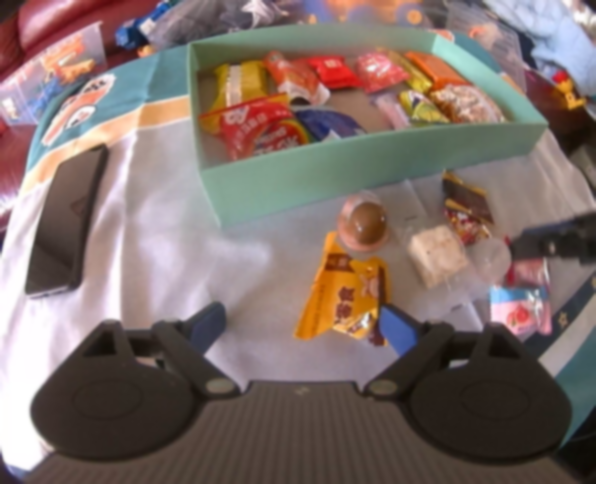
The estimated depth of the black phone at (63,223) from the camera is 181 mm.
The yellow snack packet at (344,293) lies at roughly 151 mm from the camera.
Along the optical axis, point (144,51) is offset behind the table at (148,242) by 314 mm.
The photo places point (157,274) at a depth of 171 mm.
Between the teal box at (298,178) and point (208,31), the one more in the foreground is the teal box at (298,178).
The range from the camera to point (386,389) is 59 mm.
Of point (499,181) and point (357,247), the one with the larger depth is point (499,181).
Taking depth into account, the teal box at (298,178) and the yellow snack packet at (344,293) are 77 mm apart.
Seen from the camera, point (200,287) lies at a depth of 168 mm.
